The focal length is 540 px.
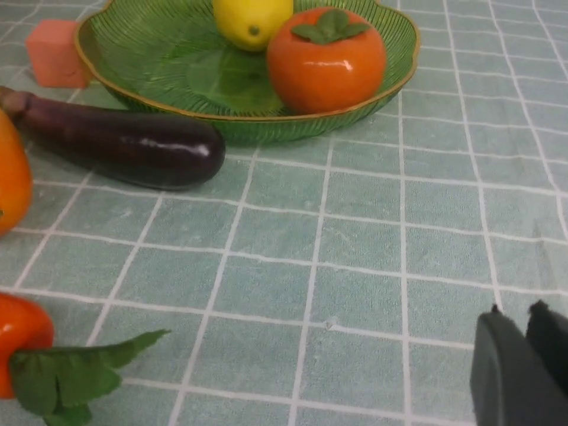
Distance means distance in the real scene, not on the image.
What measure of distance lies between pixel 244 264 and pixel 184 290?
0.034m

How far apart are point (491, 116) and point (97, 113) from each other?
0.275 metres

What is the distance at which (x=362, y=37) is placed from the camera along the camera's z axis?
351 millimetres

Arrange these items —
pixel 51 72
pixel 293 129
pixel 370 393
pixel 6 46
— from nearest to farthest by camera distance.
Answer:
1. pixel 370 393
2. pixel 293 129
3. pixel 51 72
4. pixel 6 46

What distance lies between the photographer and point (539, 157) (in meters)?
0.359

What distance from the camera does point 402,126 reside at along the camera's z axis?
384mm

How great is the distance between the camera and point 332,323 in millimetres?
256

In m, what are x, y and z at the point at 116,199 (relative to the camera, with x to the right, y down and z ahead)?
(-0.098, -0.008, 0.320)

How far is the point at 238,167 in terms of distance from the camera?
0.344 m

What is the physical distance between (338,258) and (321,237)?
0.060 ft

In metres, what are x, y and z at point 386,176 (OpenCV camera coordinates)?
(0.065, -0.024, 0.340)

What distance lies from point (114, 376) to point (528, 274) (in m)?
0.212

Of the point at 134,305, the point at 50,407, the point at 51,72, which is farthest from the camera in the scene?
the point at 51,72

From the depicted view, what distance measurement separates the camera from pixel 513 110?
40.4 cm

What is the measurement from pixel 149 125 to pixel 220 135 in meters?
0.040

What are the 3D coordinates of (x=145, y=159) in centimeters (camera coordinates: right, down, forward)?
(-7.7, -3.0, 30.4)

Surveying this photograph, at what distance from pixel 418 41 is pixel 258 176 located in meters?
0.170

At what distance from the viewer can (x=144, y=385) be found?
23.1 centimetres

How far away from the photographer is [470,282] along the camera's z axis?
0.277m

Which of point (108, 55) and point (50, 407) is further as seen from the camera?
point (108, 55)

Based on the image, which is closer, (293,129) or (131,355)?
(131,355)

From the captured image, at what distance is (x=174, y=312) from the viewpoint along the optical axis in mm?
260

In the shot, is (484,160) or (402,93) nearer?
(484,160)
